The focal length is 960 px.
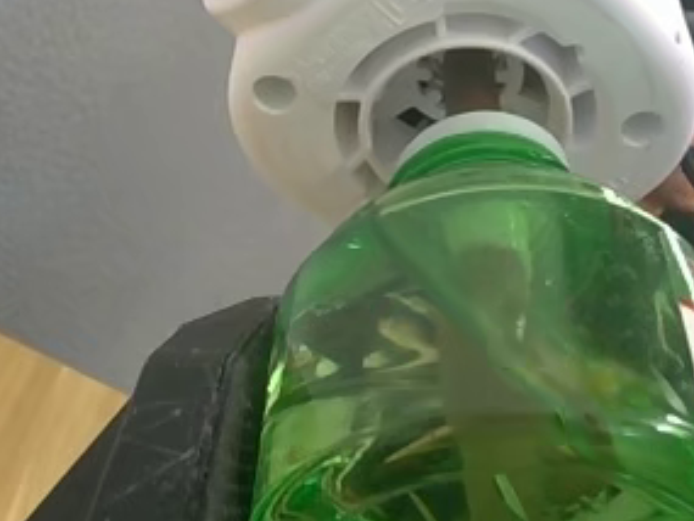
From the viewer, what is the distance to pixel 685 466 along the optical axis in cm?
6.7

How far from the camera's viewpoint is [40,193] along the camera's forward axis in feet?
2.280

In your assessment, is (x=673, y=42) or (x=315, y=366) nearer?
(x=315, y=366)

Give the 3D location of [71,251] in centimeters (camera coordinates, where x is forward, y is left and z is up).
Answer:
(71.6, 20.0, 0.7)

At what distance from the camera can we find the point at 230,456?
7.4 centimetres

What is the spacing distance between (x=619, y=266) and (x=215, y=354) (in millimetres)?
34

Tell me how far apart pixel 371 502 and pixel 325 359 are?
0.012 meters

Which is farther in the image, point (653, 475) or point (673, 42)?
point (673, 42)

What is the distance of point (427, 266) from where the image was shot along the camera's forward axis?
7.8cm

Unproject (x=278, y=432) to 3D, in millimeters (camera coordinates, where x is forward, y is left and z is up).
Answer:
(74, 5, -13)

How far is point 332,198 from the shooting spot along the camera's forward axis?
13.0 cm

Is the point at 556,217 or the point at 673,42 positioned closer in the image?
the point at 556,217

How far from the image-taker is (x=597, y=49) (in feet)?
0.368

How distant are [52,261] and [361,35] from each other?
644 millimetres

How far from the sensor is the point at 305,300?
83mm

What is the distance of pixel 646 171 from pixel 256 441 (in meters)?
0.070

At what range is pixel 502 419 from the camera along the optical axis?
0.218 ft

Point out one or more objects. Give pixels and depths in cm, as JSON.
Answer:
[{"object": "squat green translucent bottle", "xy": [512, 415], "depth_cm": 6.6}]
